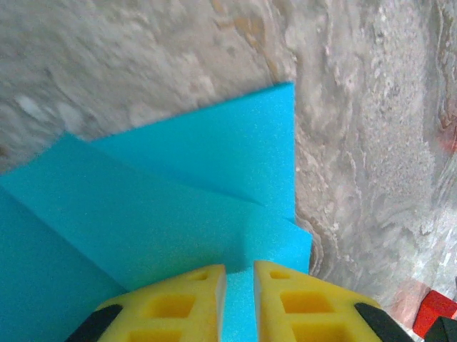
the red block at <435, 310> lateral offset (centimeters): right: 24.1
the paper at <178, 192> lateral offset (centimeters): left: 1.5
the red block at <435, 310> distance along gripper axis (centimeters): 16.2
